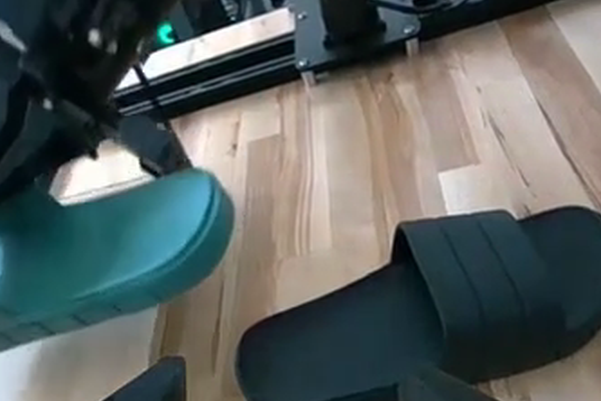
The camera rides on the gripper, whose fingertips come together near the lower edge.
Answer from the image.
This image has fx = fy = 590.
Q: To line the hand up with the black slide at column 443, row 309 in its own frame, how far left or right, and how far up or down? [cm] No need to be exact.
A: Right 9 centimeters, down 6 centimeters.
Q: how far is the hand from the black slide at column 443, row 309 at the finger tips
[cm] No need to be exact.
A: 23 centimeters.
